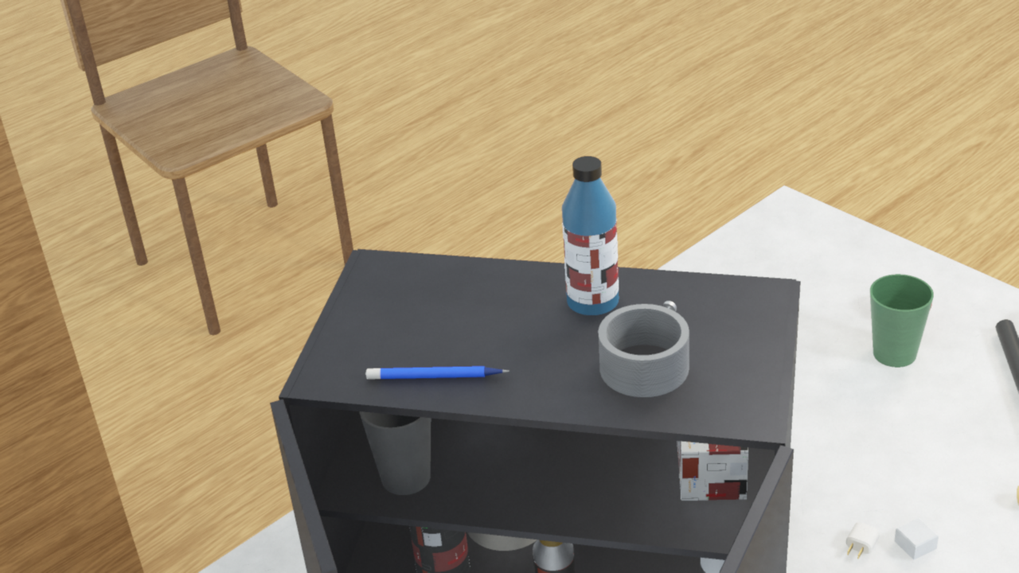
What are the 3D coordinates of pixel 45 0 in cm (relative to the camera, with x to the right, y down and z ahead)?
(-157.6, -97.3, 502.3)

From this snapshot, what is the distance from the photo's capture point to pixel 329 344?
1.58 meters

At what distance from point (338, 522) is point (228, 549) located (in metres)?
1.26

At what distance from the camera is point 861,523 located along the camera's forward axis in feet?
5.73

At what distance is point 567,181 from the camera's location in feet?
12.76

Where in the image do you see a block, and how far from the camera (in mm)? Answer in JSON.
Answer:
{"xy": [916, 539], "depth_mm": 1715}

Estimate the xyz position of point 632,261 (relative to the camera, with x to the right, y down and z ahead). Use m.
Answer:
(0.298, -0.061, 3.579)

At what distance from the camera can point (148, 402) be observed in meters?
3.28

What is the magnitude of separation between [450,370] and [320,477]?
0.750ft

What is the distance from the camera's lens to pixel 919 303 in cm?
198.8

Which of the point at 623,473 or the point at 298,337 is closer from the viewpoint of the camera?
the point at 623,473

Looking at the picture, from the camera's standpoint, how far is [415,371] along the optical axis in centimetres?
152.4

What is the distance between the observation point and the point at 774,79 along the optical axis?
424.7 cm

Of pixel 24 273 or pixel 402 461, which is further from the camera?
pixel 24 273

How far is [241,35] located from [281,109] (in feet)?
1.10

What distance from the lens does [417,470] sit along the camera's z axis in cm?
160.3

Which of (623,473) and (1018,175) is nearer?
(623,473)

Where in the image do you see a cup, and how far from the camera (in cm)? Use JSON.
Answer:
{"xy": [899, 317], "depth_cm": 193.3}

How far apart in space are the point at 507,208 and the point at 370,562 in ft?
6.94
